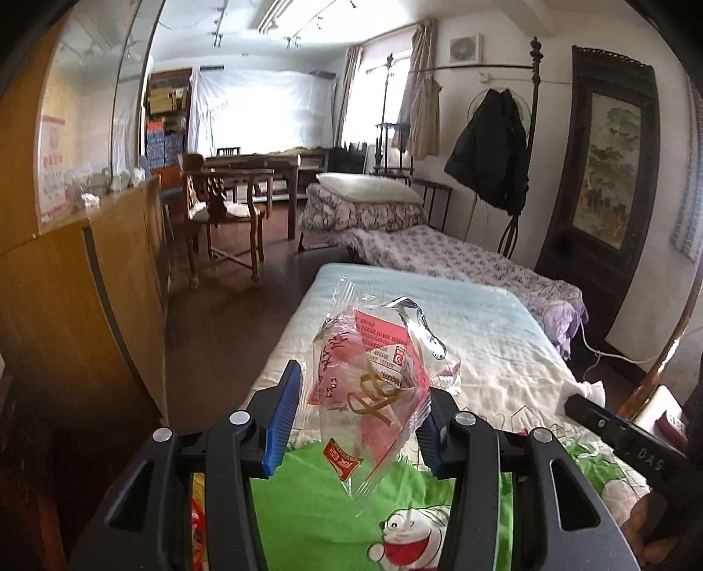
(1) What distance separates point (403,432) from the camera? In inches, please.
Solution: roughly 3.4 inches
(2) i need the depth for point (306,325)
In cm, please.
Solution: roughly 42.1 centimeters
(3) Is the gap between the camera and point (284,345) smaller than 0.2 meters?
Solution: no
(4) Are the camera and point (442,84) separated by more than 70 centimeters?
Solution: yes
